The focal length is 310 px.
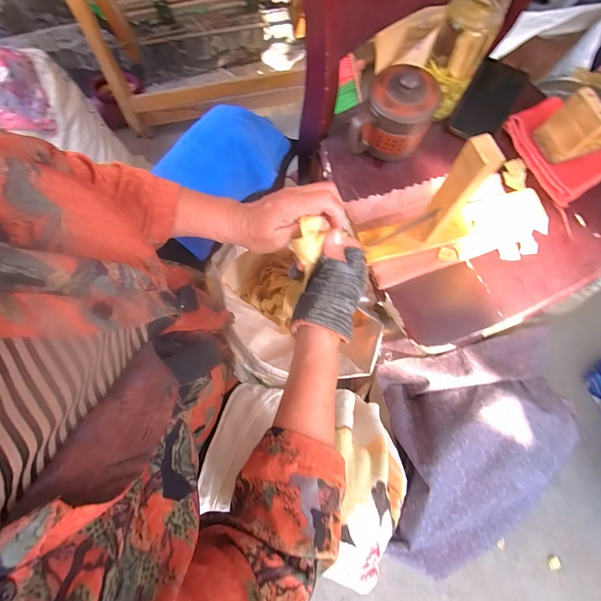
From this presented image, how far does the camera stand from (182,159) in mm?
458

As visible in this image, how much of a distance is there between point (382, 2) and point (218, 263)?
41.8 centimetres

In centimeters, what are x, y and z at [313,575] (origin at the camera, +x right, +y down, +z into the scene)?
(1.1, 22.7, 25.4)

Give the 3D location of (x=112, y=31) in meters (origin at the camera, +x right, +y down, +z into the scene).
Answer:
(-0.454, -0.648, 0.742)

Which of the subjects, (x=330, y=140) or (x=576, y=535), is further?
(x=576, y=535)

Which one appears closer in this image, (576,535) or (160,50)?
(576,535)

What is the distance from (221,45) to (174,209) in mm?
888

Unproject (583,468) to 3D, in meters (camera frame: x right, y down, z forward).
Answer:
(0.692, 0.411, 0.753)

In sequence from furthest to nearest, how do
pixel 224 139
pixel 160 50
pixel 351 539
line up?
pixel 160 50 > pixel 224 139 > pixel 351 539

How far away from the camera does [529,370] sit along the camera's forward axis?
2.025 feet

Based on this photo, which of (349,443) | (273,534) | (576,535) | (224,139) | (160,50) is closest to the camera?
(273,534)

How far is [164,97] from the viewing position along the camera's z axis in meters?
0.767

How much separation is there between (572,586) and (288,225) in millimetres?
1047

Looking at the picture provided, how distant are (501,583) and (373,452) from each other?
647 mm

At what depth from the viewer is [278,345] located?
0.642m

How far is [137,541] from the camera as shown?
0.184 m

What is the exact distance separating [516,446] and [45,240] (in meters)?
0.727

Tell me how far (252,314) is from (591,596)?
1021 millimetres

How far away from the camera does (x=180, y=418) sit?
0.804 feet

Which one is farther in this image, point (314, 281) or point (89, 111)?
point (89, 111)

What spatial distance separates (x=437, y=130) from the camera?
478mm

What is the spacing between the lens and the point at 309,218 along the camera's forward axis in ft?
1.017

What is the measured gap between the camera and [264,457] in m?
0.291
